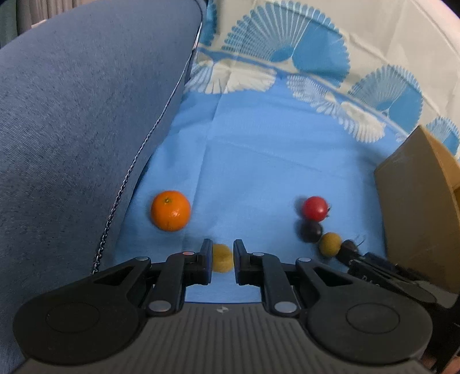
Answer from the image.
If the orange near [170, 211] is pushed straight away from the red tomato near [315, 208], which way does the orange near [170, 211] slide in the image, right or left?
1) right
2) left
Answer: 2
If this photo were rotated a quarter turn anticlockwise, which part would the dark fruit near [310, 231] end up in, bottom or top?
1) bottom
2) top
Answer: 2
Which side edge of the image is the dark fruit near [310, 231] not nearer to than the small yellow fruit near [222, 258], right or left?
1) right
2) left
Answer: 2
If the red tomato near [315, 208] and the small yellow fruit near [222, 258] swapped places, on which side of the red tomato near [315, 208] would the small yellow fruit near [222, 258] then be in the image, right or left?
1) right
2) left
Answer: 1
